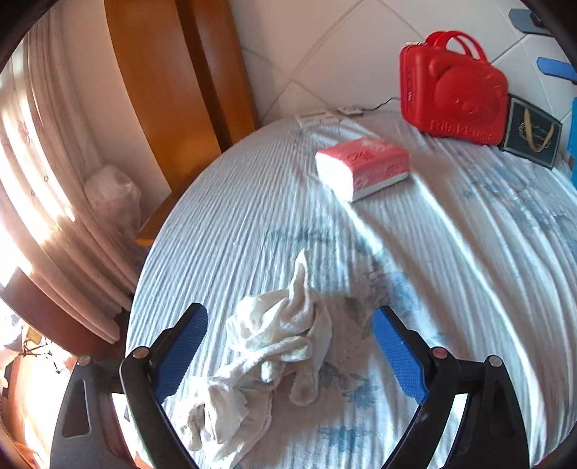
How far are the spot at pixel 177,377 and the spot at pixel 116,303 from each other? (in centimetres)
137.5 centimeters
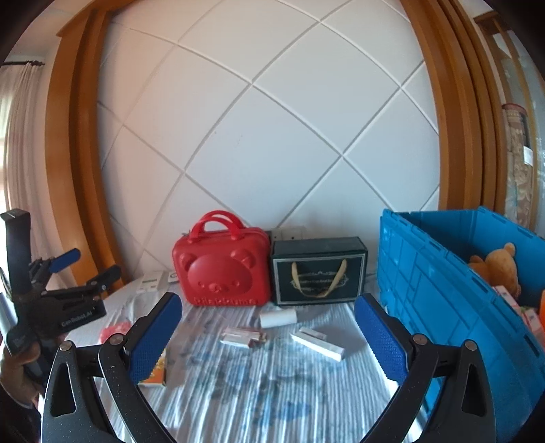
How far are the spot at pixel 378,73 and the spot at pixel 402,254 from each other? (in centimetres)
70.6 centimeters
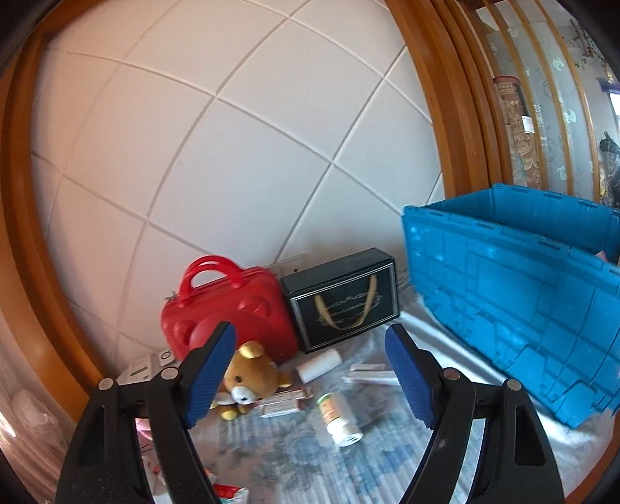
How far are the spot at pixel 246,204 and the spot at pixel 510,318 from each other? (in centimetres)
67.9 centimeters
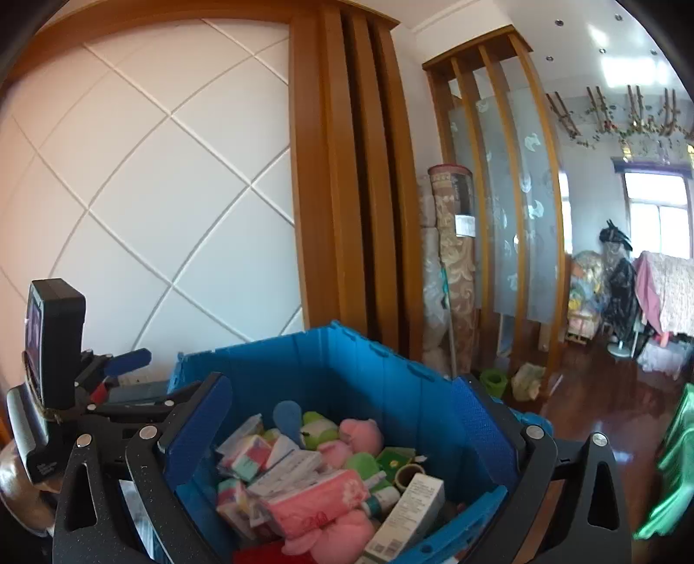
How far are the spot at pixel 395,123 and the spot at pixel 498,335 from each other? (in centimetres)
120.9 centimeters
